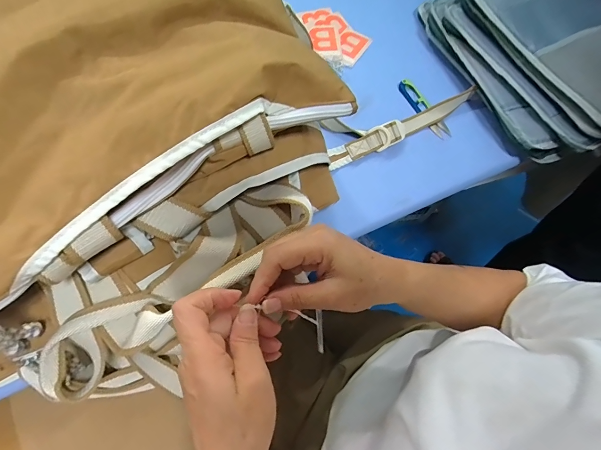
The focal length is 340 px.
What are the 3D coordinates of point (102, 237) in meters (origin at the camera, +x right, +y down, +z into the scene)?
(-0.155, 0.009, 0.269)

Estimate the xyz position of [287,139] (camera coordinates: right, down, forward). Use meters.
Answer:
(-0.013, -0.086, 0.345)

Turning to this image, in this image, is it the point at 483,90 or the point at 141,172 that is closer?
the point at 141,172

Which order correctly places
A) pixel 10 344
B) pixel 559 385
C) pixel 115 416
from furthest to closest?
pixel 115 416 → pixel 10 344 → pixel 559 385

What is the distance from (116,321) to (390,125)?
415 mm

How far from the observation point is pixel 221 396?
0.21 meters

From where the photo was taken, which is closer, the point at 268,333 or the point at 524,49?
the point at 268,333

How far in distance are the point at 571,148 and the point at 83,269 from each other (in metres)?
0.59

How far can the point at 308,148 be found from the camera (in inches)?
14.50

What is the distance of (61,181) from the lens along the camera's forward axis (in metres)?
0.26

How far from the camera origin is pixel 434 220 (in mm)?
1261

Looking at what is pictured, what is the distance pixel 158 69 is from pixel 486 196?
106.2cm

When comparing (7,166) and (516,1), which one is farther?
(516,1)

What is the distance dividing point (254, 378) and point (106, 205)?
167 mm

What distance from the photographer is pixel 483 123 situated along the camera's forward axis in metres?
0.52

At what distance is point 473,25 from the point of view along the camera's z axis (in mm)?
525

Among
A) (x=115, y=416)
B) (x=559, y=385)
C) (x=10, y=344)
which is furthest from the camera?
(x=115, y=416)

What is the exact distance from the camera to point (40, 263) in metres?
0.25

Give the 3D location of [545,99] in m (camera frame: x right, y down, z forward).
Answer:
(0.337, -0.173, 0.473)

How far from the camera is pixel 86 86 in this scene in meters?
0.27

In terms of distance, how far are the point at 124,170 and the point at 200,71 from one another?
0.325 feet

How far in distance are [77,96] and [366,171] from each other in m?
0.35

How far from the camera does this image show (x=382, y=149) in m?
0.50
